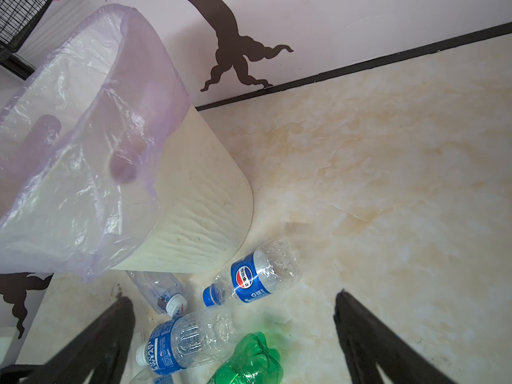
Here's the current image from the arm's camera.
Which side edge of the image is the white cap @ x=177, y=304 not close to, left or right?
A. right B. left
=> A. right
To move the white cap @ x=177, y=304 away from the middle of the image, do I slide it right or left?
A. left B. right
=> A. left
